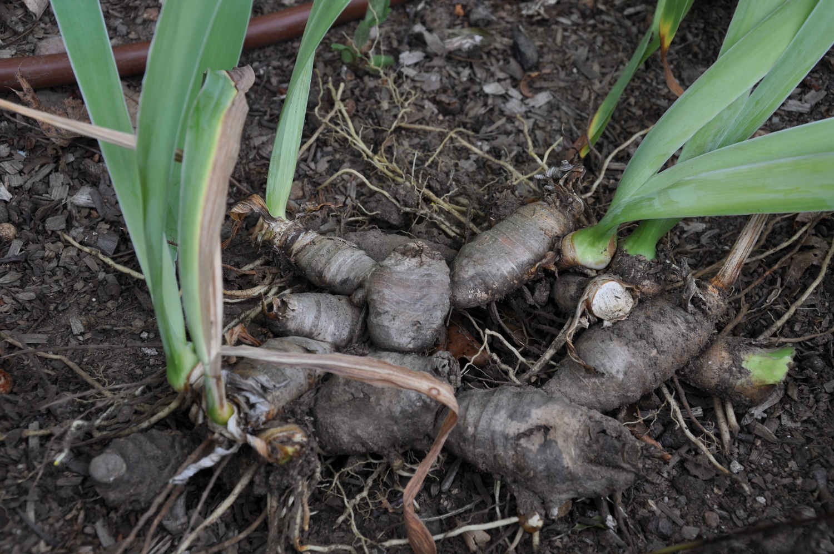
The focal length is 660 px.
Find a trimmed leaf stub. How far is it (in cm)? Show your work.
Location: (738, 370)
Edge pixels: (680, 372), (792, 365)
Size in pixels = sqrt((792 - 680)**2 + (372 - 365)**2) = 112 px
Real size ~ 4.7 cm
Depth = focal length * real size / size in pixels = 660 * 4.7 / 112 = 27.7 cm
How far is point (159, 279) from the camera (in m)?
0.226
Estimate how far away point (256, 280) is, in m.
0.306
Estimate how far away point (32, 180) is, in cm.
31.2
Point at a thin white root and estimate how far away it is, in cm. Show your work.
Location: (689, 433)
Edge pixels: (660, 385), (726, 474)
Size in pixels = sqrt((726 - 660)**2 + (474 - 385)**2) = 111 px
Real size ~ 4.6 cm
Depth = focal length * real size / size in pixels = 660 * 4.6 / 111 = 27.4 cm
